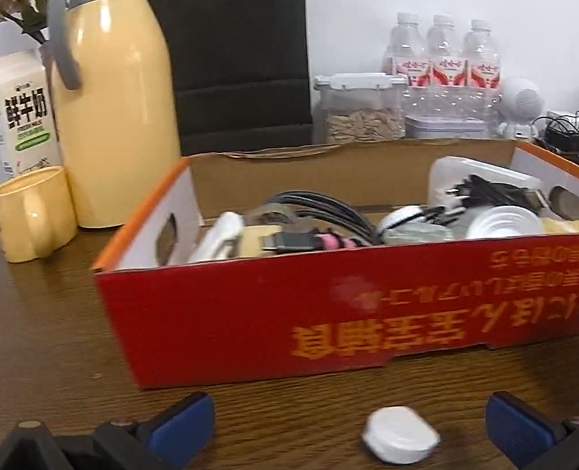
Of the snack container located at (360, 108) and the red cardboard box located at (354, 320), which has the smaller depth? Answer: The red cardboard box.
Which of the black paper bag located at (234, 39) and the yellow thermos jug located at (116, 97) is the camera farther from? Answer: The black paper bag.
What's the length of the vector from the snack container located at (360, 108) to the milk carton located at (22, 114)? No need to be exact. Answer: Approximately 17 inches.
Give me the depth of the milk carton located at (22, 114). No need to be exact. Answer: Approximately 18 inches.
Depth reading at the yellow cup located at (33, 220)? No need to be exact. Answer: Approximately 14 inches.
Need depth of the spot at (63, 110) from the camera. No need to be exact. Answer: Approximately 16 inches.
